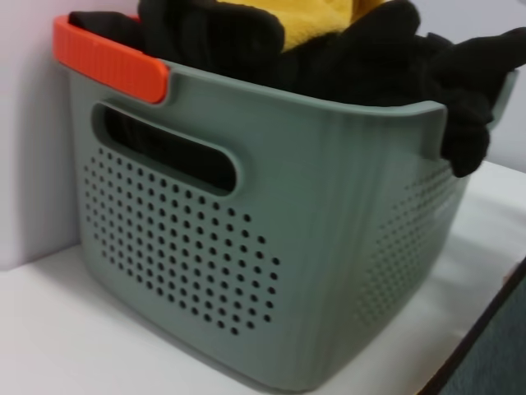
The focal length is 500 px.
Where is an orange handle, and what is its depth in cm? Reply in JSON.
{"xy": [106, 61], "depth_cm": 27.6}
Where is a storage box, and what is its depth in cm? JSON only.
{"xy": [270, 247], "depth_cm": 26.6}
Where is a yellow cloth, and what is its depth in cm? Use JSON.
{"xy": [317, 21], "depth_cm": 29.7}
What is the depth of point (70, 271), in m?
0.407
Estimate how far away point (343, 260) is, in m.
0.267
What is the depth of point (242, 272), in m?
0.284
